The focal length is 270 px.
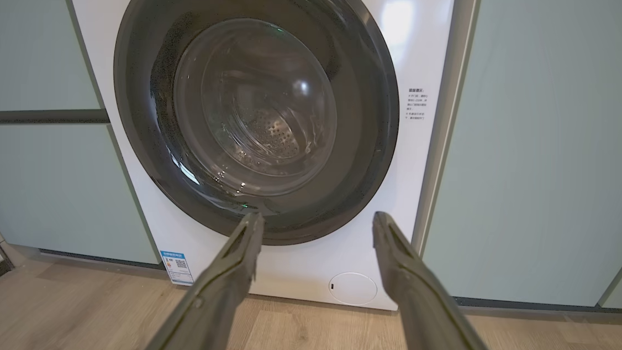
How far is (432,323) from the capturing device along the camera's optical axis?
0.07 metres

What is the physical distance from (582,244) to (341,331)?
0.55 meters

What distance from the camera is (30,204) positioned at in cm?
71.5

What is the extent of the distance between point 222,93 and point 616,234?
81.9cm

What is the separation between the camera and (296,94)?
18.58 inches

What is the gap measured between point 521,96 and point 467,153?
12.1 centimetres

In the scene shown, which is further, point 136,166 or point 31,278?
point 31,278

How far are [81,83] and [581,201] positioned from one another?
0.98 m

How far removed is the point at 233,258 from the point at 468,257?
2.045 ft

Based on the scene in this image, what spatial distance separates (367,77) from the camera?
15.83 inches

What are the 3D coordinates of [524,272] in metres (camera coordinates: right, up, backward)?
(0.463, -0.211, -0.570)

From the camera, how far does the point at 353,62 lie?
40.2 centimetres

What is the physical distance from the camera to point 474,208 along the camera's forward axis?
0.52 metres

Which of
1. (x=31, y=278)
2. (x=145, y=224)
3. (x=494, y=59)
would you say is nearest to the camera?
(x=494, y=59)

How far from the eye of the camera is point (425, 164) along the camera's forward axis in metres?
0.49

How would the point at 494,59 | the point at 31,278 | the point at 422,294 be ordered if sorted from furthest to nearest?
the point at 31,278 → the point at 494,59 → the point at 422,294

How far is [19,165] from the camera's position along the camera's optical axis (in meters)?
0.66

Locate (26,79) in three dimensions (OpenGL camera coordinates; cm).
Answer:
(-58.7, 19.6, -53.6)

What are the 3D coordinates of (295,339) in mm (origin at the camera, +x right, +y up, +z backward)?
(-37, -379, -624)

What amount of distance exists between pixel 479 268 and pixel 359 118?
0.44 m

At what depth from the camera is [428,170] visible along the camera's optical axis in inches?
19.66

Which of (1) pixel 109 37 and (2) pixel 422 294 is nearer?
(2) pixel 422 294

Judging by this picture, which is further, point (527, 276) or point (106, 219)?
point (106, 219)
